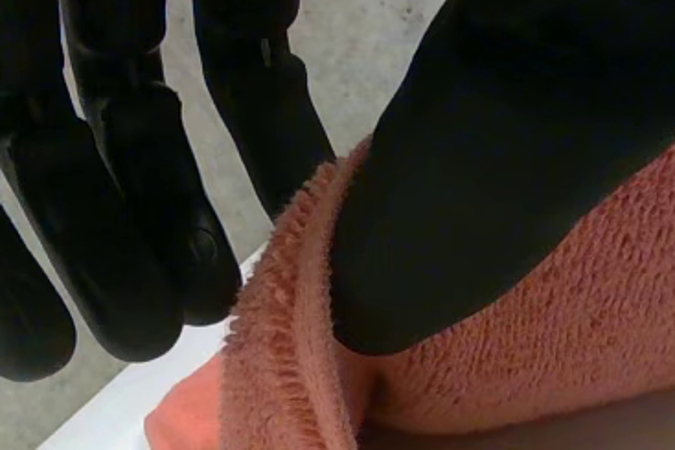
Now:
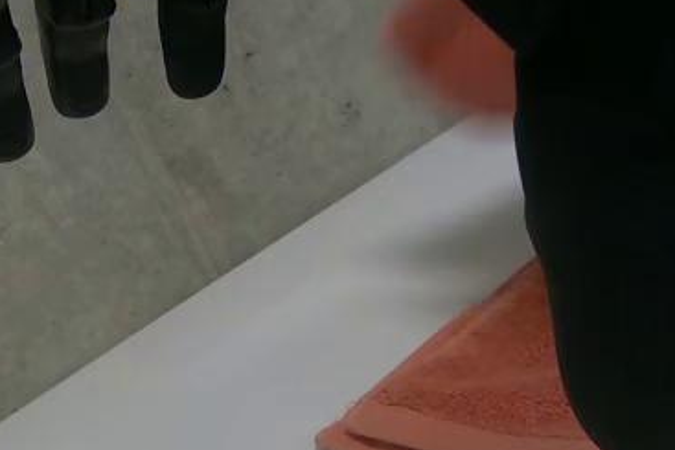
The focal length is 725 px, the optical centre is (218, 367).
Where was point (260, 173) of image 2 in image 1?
[327, 97]
